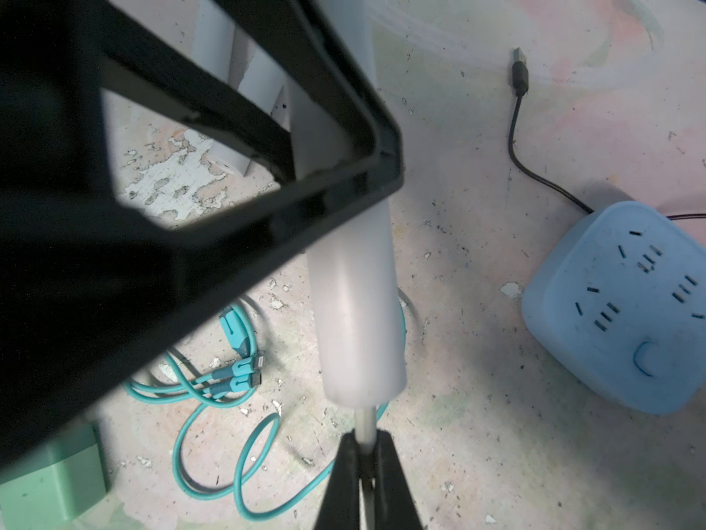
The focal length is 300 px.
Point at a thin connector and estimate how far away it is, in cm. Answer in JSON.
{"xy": [519, 61], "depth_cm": 21.7}
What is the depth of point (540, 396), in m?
0.195
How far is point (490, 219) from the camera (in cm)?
21.1
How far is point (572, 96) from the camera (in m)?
0.222
